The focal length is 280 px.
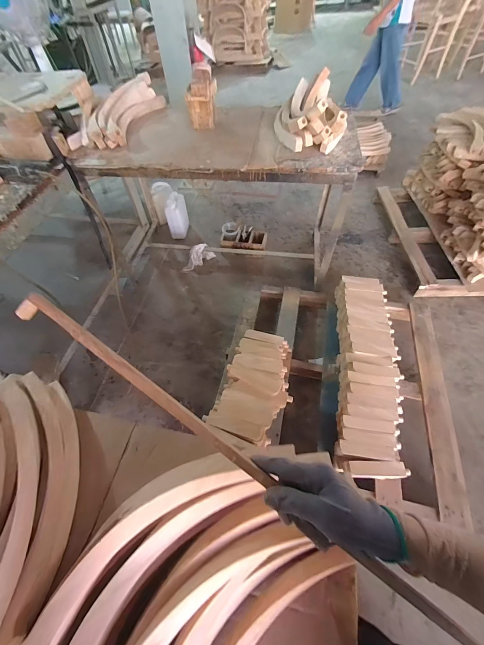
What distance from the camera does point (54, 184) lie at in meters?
1.209

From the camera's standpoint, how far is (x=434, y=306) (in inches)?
66.50

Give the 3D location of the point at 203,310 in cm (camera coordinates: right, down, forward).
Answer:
(-24.6, -7.7, 171.1)

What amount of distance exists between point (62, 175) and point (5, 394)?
107.9 cm

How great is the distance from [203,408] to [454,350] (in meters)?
1.332

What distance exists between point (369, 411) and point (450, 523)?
465mm

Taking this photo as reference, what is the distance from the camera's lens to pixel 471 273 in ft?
5.209

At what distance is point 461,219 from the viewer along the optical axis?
66.92 inches

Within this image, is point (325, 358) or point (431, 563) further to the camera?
point (325, 358)

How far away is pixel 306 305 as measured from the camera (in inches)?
65.46

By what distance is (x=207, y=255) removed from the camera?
6.353 ft

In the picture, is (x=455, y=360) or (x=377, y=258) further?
(x=377, y=258)

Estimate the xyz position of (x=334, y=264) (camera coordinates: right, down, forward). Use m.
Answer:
(0.622, -0.394, 1.911)

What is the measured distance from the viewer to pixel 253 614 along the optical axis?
19.09 inches

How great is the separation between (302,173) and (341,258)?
910mm

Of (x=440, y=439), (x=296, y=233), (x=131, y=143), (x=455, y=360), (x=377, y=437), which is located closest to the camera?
(x=377, y=437)

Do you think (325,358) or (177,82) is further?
(177,82)

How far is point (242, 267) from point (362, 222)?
986mm

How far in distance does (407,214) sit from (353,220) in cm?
42.8

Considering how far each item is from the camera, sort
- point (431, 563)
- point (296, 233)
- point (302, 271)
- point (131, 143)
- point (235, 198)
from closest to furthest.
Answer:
point (431, 563)
point (131, 143)
point (302, 271)
point (296, 233)
point (235, 198)

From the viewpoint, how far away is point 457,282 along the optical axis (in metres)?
1.632

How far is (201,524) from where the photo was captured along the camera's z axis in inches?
17.98

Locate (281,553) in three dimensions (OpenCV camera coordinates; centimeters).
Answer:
(6.8, 40.9, 49.4)
